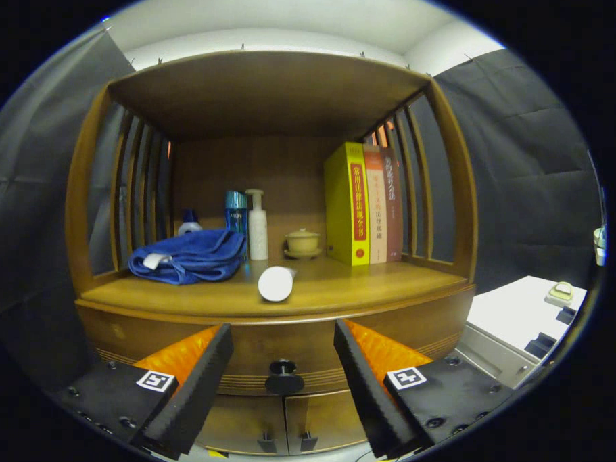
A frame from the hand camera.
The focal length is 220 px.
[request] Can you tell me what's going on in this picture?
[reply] A two-fingered gripper is in front of a wooden cabinet whose open shelf holds a blue cloth, some bottles, a small lidded yellow pot, a white cylindrical object and three thick books.
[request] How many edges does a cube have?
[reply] A cube has 12 edges.
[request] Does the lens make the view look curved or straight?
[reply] Curved, like a fisheye view
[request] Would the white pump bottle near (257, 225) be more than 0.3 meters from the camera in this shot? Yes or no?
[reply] yes
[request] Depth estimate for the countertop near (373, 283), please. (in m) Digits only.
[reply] 0.323
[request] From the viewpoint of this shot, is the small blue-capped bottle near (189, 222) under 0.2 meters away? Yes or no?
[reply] no
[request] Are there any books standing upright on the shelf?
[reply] Yes, there are.
